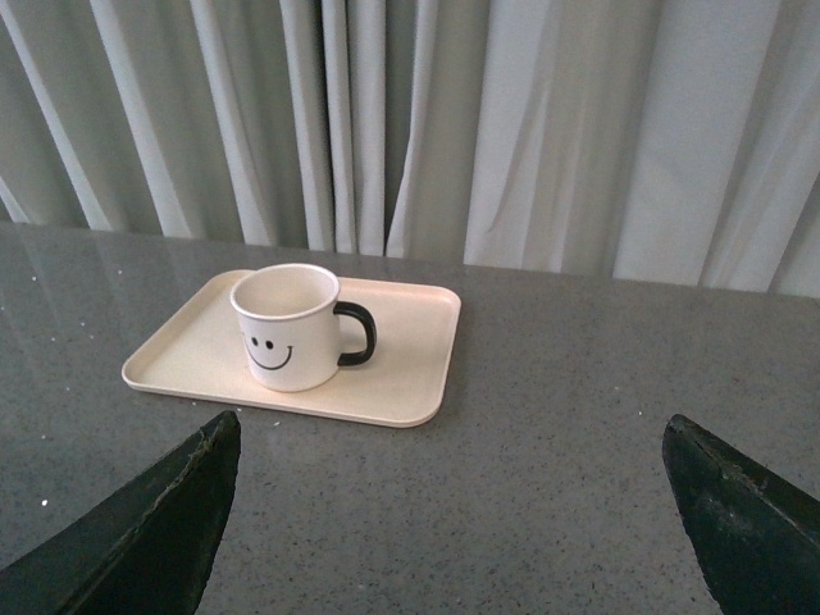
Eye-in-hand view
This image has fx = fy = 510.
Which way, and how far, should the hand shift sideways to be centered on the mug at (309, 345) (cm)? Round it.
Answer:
Maybe 9 cm left.
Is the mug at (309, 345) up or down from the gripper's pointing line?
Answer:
The gripper should go down.
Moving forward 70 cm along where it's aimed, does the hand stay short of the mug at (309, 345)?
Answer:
no
